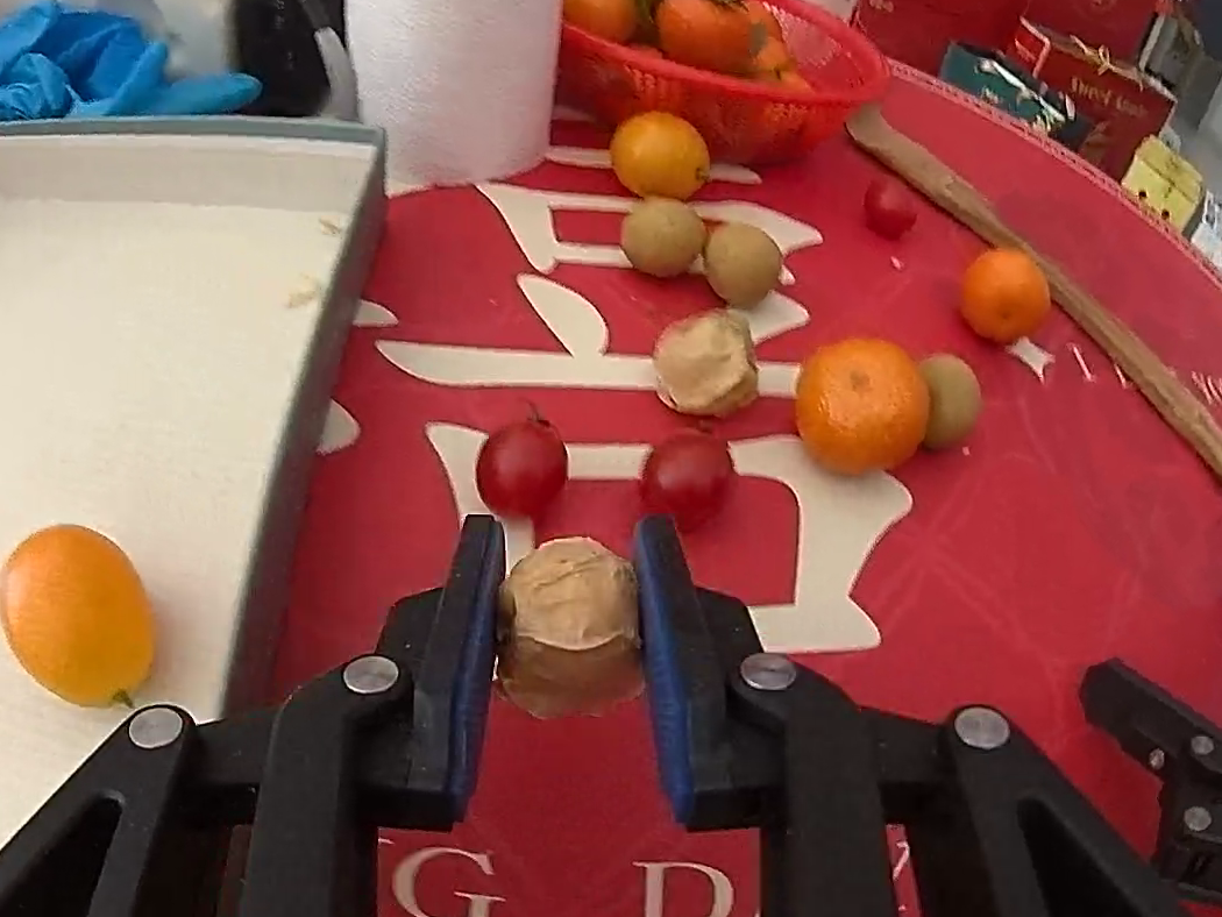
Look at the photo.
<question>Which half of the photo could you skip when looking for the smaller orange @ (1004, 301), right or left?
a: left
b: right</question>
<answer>a</answer>
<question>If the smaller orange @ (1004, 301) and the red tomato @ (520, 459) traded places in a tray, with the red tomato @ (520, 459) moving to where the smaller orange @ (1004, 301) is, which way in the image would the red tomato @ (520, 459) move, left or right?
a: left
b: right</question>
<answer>b</answer>
